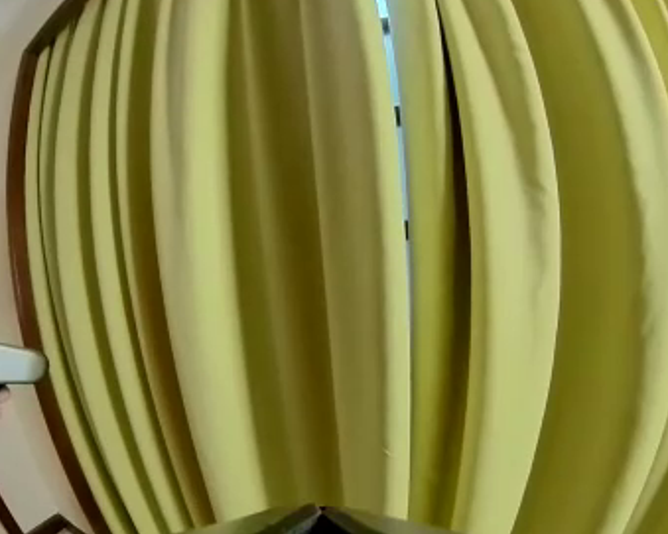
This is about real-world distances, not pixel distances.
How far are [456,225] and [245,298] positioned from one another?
405mm

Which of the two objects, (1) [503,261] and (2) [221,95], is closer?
(1) [503,261]

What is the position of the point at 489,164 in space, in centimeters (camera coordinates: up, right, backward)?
(15.7, 22.3, -41.7)

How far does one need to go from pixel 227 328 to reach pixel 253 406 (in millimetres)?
187

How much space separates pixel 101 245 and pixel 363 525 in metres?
0.840

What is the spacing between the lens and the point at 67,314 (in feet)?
2.211

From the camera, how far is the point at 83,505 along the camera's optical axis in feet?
2.217

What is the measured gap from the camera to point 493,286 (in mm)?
401

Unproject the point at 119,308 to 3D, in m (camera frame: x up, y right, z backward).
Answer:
(-0.078, -0.540, -0.646)

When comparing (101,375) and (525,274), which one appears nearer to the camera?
(525,274)

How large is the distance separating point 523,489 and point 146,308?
87.0cm

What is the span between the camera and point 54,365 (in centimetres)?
67.3

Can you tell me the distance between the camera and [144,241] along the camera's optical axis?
615 millimetres

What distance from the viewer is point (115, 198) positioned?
66.0 centimetres

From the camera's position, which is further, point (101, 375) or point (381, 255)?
point (101, 375)

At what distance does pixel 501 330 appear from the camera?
39.5 centimetres

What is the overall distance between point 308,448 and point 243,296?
1.157 ft

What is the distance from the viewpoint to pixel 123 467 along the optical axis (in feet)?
2.261

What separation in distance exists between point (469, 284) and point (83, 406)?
1.093m

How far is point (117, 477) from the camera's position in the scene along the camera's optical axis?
66.0 cm

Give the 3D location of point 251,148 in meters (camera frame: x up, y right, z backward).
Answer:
(0.236, -0.157, -0.578)
